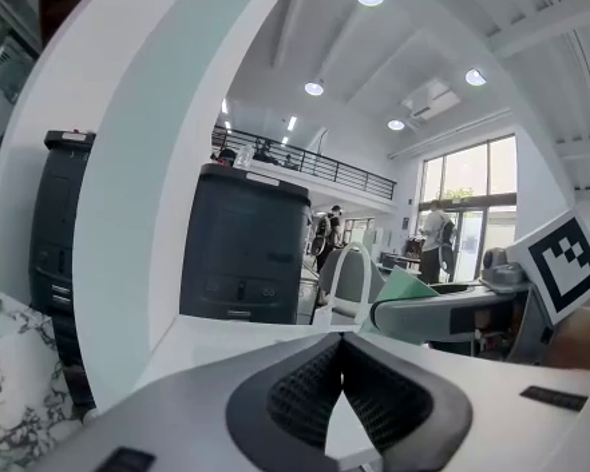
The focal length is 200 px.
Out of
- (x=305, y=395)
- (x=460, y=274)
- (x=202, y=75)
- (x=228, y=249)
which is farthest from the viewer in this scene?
(x=460, y=274)

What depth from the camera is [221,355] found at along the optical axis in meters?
0.46

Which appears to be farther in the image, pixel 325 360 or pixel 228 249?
pixel 228 249

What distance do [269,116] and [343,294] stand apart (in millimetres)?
6358

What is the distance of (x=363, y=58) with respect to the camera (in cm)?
376.1

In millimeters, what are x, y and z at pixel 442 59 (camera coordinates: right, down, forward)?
(3061, -4062, 2840)

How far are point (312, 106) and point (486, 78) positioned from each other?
4889 millimetres

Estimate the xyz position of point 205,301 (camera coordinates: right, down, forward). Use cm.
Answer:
(-36.6, 26.0, 79.3)

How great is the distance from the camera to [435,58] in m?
2.90

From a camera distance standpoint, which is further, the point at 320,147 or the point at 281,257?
the point at 320,147

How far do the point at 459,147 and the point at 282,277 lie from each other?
634.3 centimetres

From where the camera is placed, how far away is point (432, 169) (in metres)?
5.43

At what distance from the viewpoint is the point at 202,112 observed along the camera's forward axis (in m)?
0.47

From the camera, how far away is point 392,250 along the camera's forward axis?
6.38m

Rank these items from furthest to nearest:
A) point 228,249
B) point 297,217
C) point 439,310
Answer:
point 297,217
point 228,249
point 439,310

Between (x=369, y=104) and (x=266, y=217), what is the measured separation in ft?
20.62

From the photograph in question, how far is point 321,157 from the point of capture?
618.0 centimetres

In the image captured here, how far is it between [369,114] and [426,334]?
7.15m

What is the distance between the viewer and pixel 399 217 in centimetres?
636.2

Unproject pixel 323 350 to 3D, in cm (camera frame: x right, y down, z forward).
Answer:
(1.1, 5.2, 8.4)

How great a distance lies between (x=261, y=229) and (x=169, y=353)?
21.59 inches

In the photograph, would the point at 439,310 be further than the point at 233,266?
No

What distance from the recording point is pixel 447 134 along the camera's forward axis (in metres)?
4.27
